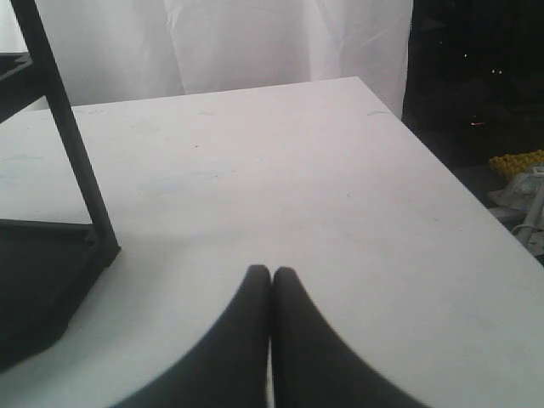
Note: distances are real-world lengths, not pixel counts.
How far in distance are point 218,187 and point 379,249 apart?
0.649 ft

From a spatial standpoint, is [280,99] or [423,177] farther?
[280,99]

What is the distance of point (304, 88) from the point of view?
71.3 cm

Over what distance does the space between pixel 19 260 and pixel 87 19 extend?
1.688ft

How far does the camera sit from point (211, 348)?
0.078 m

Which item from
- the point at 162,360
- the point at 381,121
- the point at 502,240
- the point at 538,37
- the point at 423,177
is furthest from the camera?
the point at 538,37

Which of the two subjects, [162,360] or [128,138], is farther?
[128,138]

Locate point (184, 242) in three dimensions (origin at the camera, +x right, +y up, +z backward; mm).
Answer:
(-83, -53, -403)

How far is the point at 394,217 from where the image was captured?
0.406m

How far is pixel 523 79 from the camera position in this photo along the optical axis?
1417 mm

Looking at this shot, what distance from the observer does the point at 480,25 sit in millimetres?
1232

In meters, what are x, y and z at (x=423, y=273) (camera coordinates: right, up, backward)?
(0.125, -0.070, -0.344)

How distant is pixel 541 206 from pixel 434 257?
92.1cm

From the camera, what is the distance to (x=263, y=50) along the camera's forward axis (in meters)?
0.770

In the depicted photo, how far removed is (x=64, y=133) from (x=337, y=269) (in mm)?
247

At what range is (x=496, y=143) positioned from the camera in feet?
5.107

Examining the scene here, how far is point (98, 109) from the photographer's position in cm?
71.5

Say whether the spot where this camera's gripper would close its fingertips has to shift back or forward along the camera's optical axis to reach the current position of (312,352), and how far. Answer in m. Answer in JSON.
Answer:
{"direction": "back", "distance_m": 0.043}

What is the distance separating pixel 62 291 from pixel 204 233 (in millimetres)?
133

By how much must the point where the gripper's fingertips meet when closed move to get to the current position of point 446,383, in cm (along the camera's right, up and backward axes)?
(11.0, -9.0, -14.3)

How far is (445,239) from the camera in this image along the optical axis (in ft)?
1.237

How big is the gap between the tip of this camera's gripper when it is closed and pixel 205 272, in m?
0.256

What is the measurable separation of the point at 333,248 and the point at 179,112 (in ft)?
1.324

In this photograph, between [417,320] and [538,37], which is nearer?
[417,320]

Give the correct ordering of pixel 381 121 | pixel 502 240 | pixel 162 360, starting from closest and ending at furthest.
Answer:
pixel 162 360 < pixel 502 240 < pixel 381 121

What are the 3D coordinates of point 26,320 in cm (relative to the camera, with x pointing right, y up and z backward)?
(-17.7, -9.7, -30.7)

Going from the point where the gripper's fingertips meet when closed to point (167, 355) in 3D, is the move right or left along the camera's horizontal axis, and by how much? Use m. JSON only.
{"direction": "left", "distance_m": 0.073}
